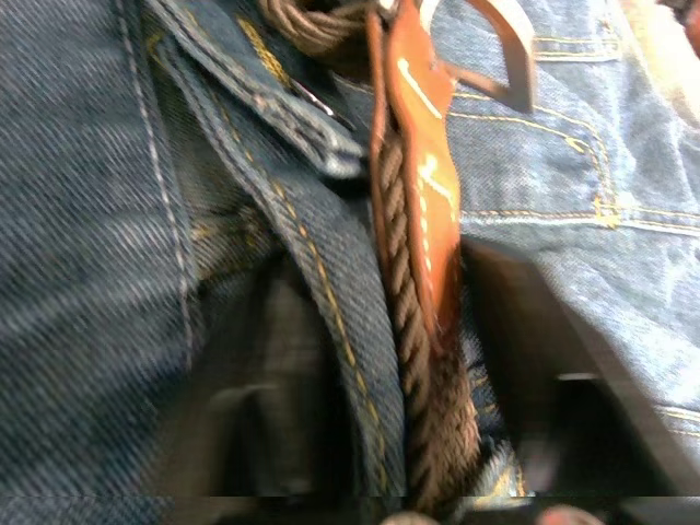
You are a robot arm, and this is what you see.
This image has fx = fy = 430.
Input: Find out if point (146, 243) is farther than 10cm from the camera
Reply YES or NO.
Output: NO
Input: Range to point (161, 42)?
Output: Roughly 8.7cm from the viewpoint.
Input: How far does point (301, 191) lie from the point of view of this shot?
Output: Point (301, 191) sits about 7.7cm away.
